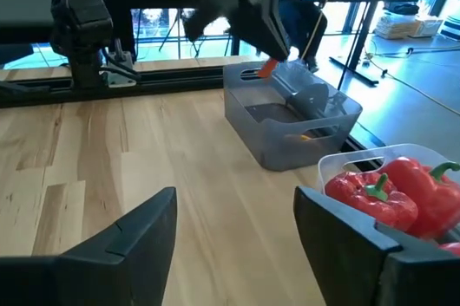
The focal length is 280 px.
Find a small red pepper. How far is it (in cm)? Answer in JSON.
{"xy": [443, 200], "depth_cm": 24.0}
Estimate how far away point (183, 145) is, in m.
0.420
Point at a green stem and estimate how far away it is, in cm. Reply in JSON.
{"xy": [449, 166], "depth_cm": 25.7}
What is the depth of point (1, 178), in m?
0.346
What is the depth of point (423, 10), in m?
4.266
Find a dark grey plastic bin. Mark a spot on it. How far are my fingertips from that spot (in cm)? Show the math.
Where the fingertips would meet: pixel (241, 198), depth ≈ 10.9 cm
Dark grey plastic bin: pixel (272, 122), depth ≈ 33.7 cm
Forward = object depth - fingertip depth = 33.7 - 10.9 = 22.8 cm
Right of the fingertips ≈ 5.9 cm
Down from the fingertips ≈ -5.2 cm
Straight-line distance = √(forward² + right² + down²) = √(22.8² + 5.9² + (-5.2)²) = 24.1 cm
